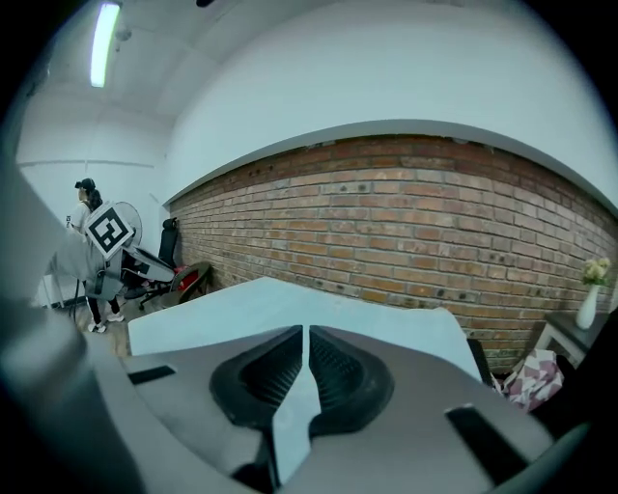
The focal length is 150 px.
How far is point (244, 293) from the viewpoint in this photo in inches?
21.68

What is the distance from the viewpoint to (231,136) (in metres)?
0.74

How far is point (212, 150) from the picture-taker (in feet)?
2.81

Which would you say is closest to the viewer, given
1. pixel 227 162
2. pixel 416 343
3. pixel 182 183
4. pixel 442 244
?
pixel 416 343

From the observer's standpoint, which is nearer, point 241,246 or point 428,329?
point 428,329

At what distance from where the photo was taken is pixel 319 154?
0.65 metres

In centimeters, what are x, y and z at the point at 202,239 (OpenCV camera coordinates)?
(-108.2, -13.5, 130.1)

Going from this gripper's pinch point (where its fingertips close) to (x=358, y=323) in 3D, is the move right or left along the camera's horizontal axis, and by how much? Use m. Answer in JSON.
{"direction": "right", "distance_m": 0.155}

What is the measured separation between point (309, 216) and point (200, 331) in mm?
638

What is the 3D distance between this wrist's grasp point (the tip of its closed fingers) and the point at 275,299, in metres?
0.45

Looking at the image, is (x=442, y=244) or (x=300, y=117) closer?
(x=442, y=244)

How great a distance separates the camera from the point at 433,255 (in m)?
0.48

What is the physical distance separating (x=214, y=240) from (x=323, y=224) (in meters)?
1.02

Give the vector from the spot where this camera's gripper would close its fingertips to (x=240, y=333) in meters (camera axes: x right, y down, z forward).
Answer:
(-0.170, 0.159, 0.230)

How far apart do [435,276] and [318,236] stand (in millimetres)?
553

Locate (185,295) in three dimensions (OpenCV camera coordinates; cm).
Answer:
(-93.9, 32.9, 90.7)

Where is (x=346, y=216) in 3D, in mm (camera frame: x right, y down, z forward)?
(170, -163, 633)

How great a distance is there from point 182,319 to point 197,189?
1.54 meters

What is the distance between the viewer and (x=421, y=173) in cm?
46.0

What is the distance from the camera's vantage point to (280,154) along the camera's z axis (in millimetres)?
754

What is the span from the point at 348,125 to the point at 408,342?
29.32 inches

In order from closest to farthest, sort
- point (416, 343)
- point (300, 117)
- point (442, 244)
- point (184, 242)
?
point (416, 343)
point (442, 244)
point (300, 117)
point (184, 242)

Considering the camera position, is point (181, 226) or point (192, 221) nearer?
point (192, 221)

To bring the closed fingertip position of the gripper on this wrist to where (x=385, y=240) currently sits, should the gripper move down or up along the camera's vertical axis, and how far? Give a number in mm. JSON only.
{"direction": "up", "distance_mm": 104}

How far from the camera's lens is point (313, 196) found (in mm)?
695

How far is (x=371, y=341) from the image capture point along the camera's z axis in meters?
0.08

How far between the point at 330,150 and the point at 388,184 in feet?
1.06
